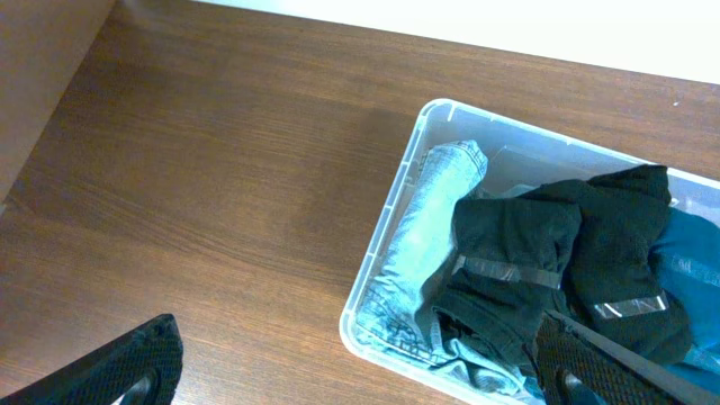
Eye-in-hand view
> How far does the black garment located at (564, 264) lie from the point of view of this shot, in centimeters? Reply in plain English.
The black garment located at (564, 264) lies at roughly 31.5 cm from the camera.
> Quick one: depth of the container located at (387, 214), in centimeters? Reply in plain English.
The container located at (387, 214) appears at a camera distance of 36.0 cm.
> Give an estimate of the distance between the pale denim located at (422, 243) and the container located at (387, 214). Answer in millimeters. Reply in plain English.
From the pale denim located at (422, 243) to the container located at (387, 214) it is 45 mm.
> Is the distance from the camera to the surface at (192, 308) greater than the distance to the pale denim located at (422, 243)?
Yes
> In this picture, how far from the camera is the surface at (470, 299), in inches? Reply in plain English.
The camera sees the surface at (470, 299) at a depth of 13.6 in.
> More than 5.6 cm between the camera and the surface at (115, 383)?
Yes
